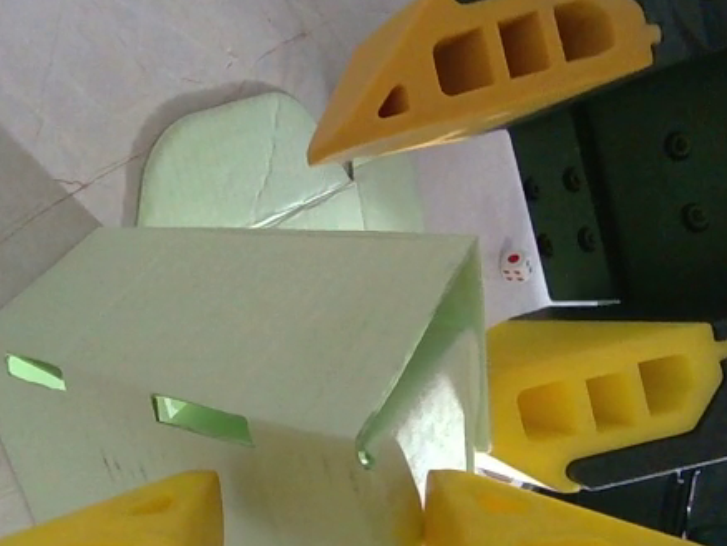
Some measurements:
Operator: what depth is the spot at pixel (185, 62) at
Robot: Approximately 17.2 centimetres.
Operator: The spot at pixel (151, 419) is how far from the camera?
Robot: Approximately 10.1 centimetres.
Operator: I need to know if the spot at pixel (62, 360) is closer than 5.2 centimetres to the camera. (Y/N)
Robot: N.
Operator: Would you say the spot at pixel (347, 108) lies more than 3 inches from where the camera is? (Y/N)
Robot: Y.
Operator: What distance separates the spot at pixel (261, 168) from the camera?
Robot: Approximately 20.0 centimetres.
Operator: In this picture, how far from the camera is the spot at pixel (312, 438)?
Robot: Approximately 8.3 centimetres.
